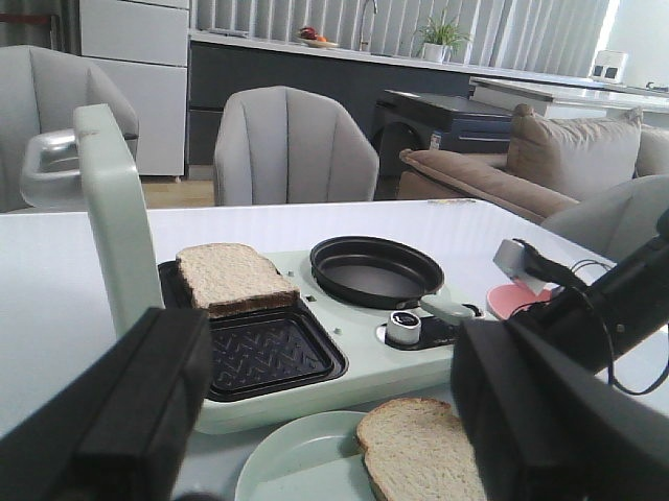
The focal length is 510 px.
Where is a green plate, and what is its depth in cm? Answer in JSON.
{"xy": [309, 459], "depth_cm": 42.5}
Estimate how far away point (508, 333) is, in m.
0.10
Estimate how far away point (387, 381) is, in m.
0.47
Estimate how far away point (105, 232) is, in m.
0.30
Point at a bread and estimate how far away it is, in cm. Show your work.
Pixel: (231, 281)
Opposite edges: (186, 285), (276, 269)
Apparent size = √((276 − 186)² + (285 − 269)²) = 91 px
Actual size ≈ 10.1 cm
Depth = focal length × actual size ÷ apparent size = 510 × 10.1 ÷ 91 = 56.6 cm
